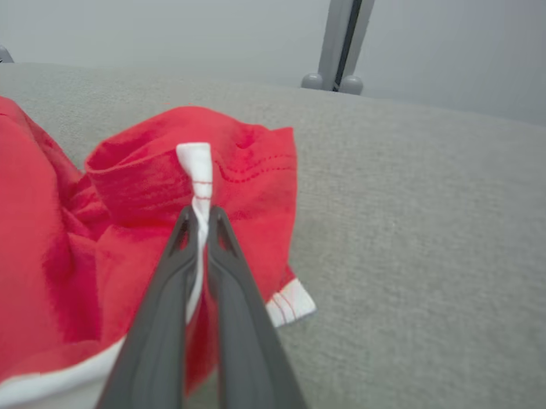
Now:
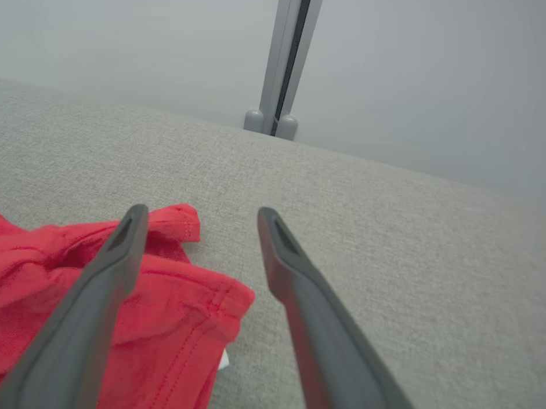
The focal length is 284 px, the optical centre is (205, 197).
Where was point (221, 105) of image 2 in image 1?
[274, 72]
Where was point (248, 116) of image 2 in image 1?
[305, 79]
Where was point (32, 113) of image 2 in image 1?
[96, 90]
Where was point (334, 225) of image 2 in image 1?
[444, 180]
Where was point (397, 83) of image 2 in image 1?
[482, 27]
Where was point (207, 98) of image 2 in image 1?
[259, 67]
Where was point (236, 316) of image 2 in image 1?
moved
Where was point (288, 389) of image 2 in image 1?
[422, 355]
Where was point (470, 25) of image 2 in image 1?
out of view
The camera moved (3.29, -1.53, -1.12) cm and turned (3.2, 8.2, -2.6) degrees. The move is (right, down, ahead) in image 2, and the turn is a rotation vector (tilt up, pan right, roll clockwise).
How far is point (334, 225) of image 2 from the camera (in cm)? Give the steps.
In image 1: (444, 180)
Lens distortion: too large to triangulate
Depth: about 21.5 cm
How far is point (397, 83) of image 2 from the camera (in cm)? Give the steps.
In image 1: (482, 27)
Lens distortion: too large to triangulate
Depth: about 46.0 cm
